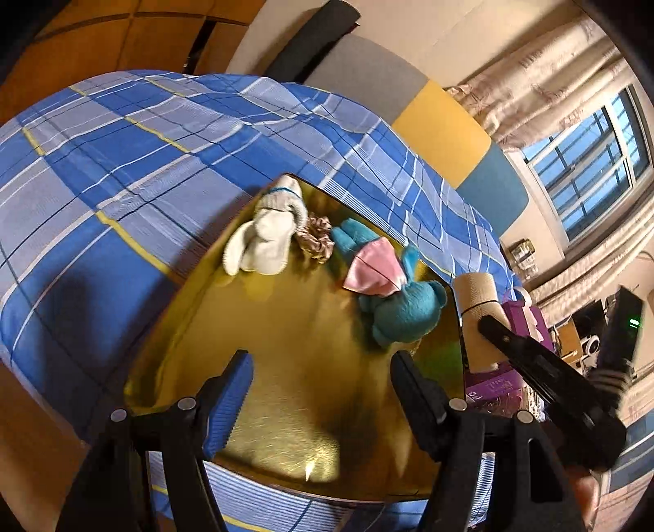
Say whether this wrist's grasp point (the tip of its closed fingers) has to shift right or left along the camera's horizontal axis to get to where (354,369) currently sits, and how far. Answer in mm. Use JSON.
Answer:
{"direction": "right", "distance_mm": 33}

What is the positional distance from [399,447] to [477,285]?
0.181 metres

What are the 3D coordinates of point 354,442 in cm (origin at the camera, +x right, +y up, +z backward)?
(3.0, -13.9, -18.9)

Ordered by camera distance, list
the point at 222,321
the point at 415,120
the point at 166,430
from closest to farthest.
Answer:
the point at 166,430 → the point at 222,321 → the point at 415,120

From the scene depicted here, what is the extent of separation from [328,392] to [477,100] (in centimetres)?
129.4

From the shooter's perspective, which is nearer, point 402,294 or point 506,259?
point 402,294

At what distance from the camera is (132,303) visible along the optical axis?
15.3 centimetres

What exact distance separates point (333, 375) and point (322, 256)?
4.91 inches

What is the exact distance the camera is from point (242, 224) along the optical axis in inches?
8.45

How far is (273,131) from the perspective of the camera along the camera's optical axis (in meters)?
0.398

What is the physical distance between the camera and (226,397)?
0.082 m

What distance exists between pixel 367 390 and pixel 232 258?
0.175 metres

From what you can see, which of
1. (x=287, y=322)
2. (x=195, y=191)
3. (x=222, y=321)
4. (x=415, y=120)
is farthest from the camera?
(x=415, y=120)

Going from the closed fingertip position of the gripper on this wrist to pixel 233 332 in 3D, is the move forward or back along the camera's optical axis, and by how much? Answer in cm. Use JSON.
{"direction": "forward", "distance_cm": 5.9}

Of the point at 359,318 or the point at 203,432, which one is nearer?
the point at 203,432

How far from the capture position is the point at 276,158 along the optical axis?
34.2cm

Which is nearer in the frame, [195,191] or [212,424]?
[212,424]

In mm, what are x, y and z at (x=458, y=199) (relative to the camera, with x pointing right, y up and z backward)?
(543, 340, -844)

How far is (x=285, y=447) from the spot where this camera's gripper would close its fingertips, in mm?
96

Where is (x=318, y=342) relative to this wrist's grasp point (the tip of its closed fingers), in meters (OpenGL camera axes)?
(-0.002, -0.017, -0.097)

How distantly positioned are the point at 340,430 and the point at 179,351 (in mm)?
145

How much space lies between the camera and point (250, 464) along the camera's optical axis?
140mm

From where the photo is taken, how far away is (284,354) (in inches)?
8.00

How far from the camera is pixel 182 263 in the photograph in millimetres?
196

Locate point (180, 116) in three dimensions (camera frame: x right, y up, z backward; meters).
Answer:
(-0.232, 0.280, -0.296)

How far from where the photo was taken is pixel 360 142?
0.542 metres

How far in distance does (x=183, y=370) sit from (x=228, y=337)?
4.6cm
